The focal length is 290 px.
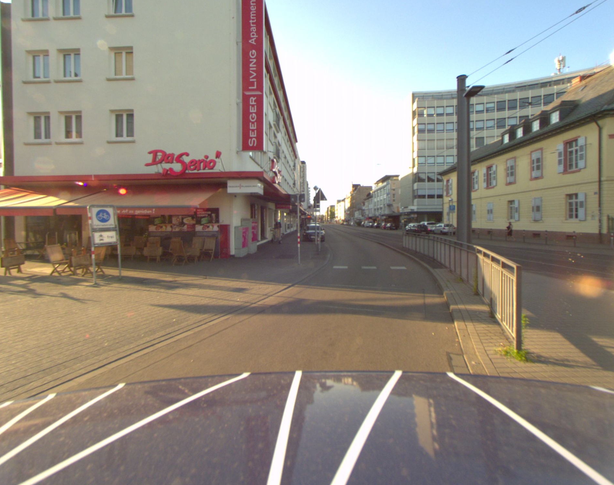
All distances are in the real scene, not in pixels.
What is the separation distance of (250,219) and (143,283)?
26.8 feet

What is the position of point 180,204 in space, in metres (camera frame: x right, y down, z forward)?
(-4.44, -1.34, 10.06)

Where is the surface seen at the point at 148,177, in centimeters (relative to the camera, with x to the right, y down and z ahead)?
(-616, -251, 1108)

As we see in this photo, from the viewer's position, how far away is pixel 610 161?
65.5 feet

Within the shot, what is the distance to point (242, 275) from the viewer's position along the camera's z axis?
964 cm

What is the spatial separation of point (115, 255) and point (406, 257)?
13.3 meters

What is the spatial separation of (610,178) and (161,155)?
27284 millimetres

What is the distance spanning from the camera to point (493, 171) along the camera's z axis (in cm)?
3309

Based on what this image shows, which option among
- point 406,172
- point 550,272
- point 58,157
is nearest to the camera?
point 550,272

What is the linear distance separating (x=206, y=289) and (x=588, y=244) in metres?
25.1

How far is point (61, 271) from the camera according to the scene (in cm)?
1035

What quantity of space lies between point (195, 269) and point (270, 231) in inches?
482

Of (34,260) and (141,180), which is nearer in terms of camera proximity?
(141,180)

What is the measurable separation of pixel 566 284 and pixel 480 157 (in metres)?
31.4

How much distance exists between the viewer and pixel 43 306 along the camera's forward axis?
624 cm

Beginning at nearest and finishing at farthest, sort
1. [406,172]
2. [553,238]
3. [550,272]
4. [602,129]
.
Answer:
[550,272], [602,129], [553,238], [406,172]

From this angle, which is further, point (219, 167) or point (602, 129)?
point (602, 129)

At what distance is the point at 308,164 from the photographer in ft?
210

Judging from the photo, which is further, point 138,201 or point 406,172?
point 406,172

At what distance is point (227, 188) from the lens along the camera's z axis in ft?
37.2

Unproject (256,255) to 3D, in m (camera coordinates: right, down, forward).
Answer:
(-2.60, 0.63, 14.76)

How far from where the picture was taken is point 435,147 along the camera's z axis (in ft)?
188

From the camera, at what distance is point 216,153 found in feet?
41.2
